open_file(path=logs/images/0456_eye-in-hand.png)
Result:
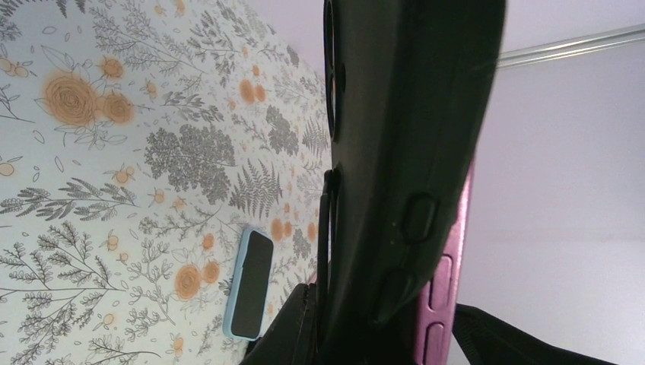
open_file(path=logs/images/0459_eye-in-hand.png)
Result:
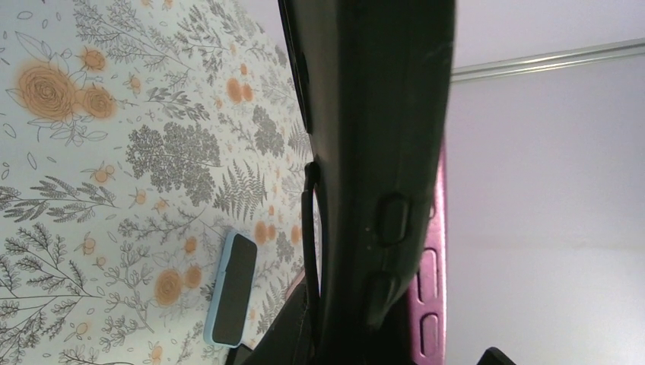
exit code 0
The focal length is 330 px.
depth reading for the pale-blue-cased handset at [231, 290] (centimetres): 45
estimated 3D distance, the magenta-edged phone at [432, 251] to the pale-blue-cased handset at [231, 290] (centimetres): 45
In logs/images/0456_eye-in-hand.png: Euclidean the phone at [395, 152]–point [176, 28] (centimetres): 45
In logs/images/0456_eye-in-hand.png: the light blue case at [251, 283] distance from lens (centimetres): 47
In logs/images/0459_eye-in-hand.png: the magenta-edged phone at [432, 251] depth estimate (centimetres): 5
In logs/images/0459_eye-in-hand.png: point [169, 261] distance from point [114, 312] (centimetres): 8
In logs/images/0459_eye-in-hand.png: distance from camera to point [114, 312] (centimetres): 30
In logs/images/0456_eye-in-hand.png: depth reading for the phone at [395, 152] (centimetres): 4
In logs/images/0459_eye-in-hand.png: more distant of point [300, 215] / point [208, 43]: point [300, 215]
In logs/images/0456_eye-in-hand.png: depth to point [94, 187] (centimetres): 29
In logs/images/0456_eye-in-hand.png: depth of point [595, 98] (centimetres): 72
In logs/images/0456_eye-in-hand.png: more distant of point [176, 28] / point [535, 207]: point [535, 207]
